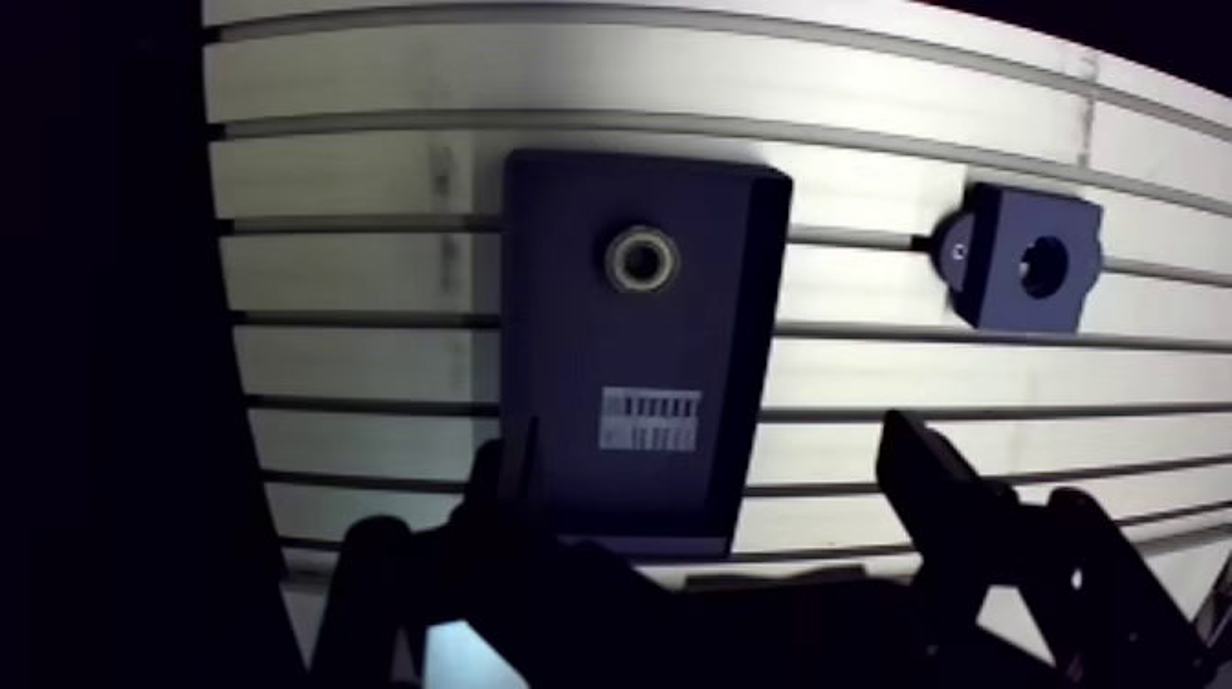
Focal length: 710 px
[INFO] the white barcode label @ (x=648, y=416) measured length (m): 0.051
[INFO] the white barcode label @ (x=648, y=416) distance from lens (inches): 14.3
